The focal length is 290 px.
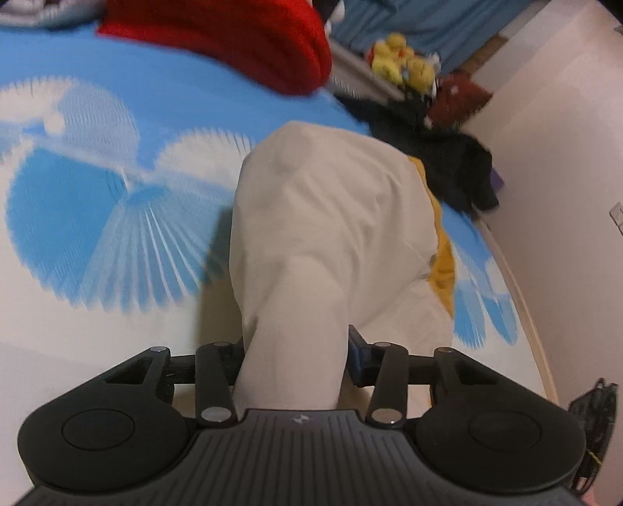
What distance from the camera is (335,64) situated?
937 millimetres

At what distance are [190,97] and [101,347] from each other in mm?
398

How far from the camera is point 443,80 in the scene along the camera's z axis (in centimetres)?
117.2

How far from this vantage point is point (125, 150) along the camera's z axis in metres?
0.25

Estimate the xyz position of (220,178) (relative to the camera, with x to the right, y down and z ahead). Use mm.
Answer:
(-96, -95, 315)

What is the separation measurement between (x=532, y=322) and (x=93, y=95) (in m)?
1.23

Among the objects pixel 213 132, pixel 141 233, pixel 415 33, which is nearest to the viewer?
pixel 141 233

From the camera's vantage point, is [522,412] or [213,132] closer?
[522,412]

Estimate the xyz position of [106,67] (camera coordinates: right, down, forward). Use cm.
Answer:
(-32.7, -31.9, 31.2)

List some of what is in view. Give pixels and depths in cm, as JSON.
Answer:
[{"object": "red garment", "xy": [234, 39], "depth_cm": 43.5}]

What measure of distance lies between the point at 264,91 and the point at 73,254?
53.6 cm

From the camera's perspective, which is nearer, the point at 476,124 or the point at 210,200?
the point at 210,200

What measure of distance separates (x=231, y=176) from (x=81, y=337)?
0.24 metres

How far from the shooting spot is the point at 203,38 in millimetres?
419

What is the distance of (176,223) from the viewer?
240 mm

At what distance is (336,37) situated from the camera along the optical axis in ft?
4.30

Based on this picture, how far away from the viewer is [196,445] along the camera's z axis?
4.8 centimetres

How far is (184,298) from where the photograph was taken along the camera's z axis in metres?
0.21
